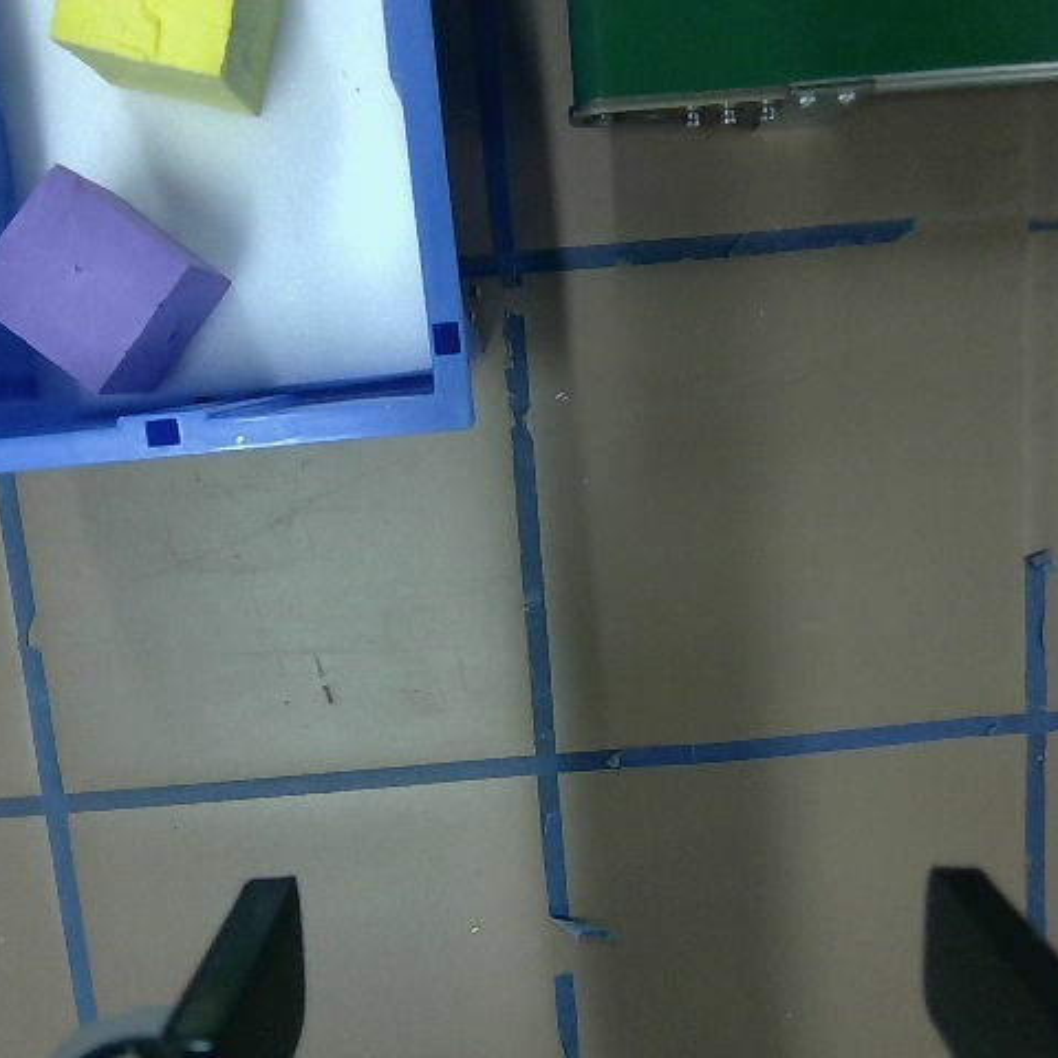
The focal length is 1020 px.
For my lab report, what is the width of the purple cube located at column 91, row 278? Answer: Something like 0.08 m.
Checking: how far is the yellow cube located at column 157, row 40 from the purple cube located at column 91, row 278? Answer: Best guess: 0.09 m.
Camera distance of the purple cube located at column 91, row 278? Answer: I'd say 0.37 m.
